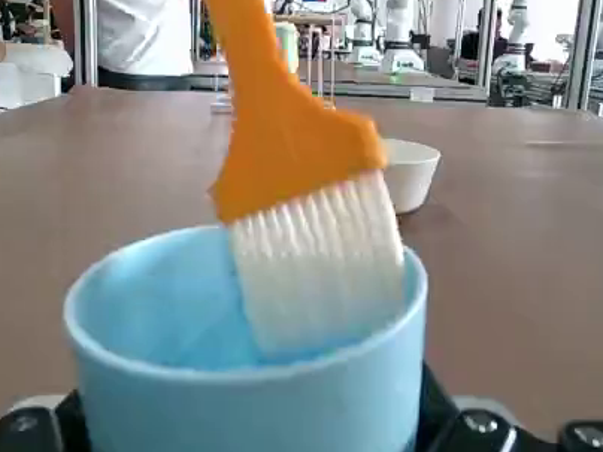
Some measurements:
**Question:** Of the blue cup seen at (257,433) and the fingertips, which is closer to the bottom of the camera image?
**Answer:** the blue cup seen at (257,433)

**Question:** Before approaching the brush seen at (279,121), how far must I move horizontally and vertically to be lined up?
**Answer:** right 4 millimetres, then up 64 millimetres

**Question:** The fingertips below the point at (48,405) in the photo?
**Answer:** no

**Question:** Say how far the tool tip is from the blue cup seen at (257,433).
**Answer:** 72 millimetres

